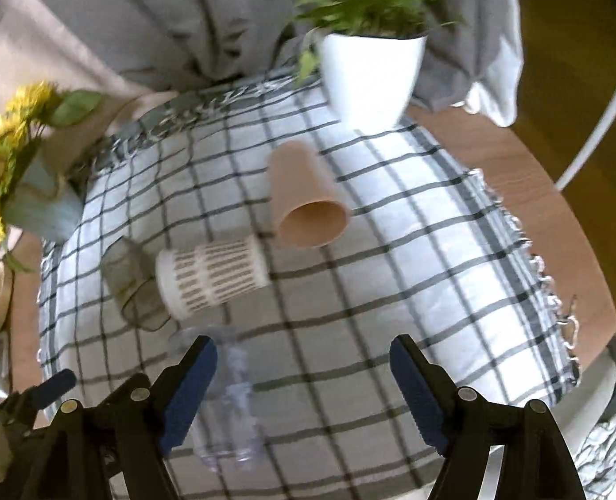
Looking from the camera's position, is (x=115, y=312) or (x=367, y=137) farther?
(x=367, y=137)

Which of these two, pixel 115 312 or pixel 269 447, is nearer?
pixel 269 447

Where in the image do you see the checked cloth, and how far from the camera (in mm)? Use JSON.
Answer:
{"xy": [410, 245], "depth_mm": 282}

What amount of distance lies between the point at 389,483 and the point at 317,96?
0.528m

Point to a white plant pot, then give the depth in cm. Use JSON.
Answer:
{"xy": [370, 73], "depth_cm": 28.5}

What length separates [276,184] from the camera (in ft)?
0.864

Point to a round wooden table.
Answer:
[534, 170]

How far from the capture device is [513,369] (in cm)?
20.4

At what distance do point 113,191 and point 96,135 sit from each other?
13.2cm

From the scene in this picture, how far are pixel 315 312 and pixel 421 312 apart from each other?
106 mm

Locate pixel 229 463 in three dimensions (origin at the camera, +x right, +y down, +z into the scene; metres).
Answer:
(-0.075, 0.206, 0.194)

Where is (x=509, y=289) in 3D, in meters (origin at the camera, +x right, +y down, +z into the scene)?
(0.230, 0.042, 0.246)

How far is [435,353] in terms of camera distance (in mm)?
228

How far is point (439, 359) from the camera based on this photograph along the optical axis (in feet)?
0.739

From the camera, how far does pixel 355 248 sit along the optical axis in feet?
0.934

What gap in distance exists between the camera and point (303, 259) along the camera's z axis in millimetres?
282

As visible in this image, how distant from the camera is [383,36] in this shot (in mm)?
255

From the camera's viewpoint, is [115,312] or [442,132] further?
[442,132]

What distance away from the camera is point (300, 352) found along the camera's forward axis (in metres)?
0.241

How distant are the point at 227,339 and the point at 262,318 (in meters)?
0.040
